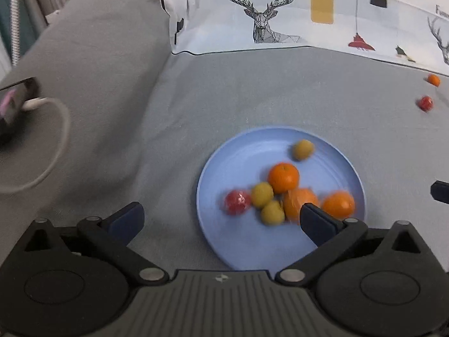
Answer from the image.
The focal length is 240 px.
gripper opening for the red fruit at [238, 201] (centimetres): 3
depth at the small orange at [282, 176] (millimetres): 261
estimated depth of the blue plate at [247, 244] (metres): 0.24
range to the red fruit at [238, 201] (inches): 10
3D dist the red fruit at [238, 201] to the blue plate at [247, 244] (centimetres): 5
